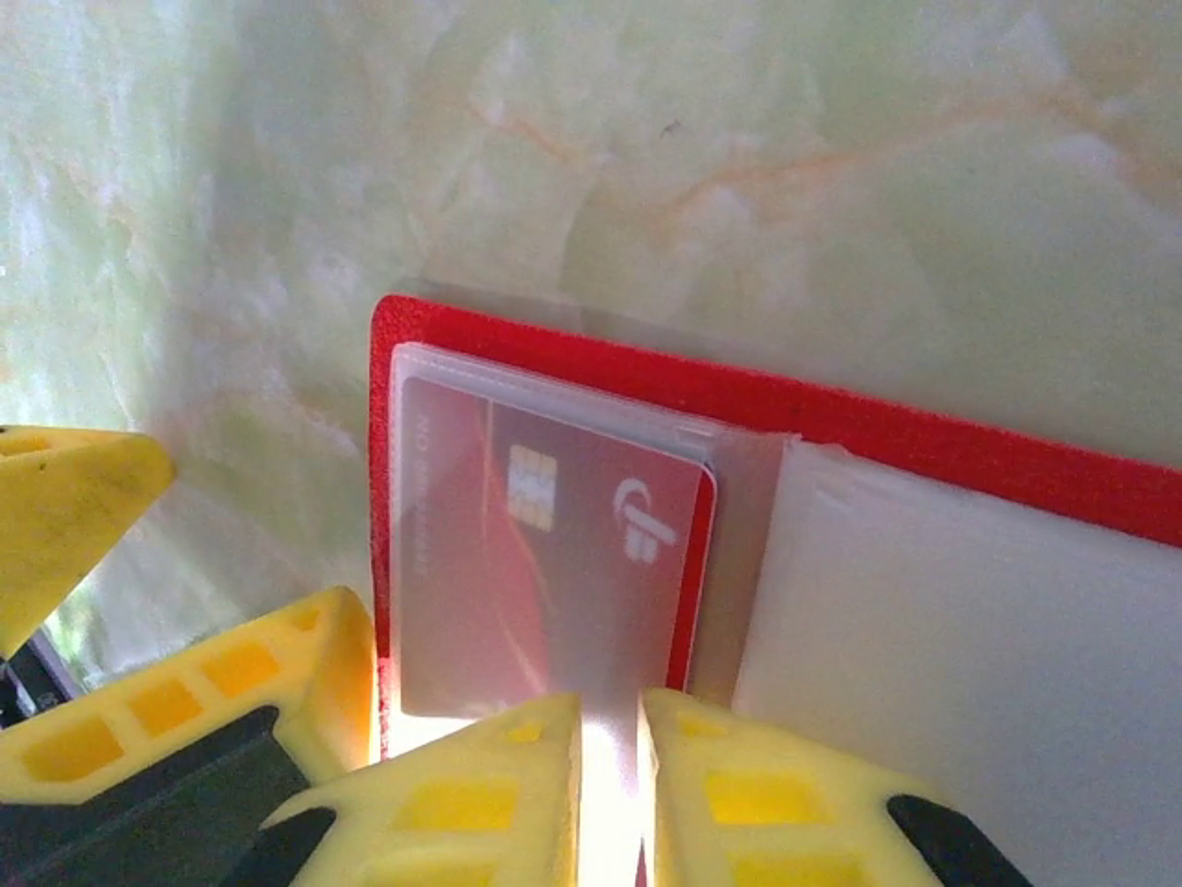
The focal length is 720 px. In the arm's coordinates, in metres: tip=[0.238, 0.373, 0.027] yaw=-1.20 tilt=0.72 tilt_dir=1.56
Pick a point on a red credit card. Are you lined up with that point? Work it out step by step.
Red credit card: pixel (551, 540)
Going straight down, the gripper lands at: (634, 708)
Offset right in the image ≈ -0.013 m
Offset up in the image ≈ 0.022 m
Image right, in the arm's axes = (cos(yaw), sin(yaw)) = (cos(-1.20), sin(-1.20)) = (0.362, -0.932)
Image up, in the arm's axes = (-sin(yaw), cos(yaw)) = (0.932, 0.362)
Move = offset right × image right + offset up × image up = -0.013 × (0.362, -0.932) + 0.022 × (0.932, 0.362) = (0.016, 0.020) m
New position = tip + move = (0.238, 0.373) + (0.016, 0.020) = (0.254, 0.393) m
Length of the move = √(0.016² + 0.020²) = 0.026 m
Lined up (within 0.02 m)? 0.026 ≥ 0.02, so no
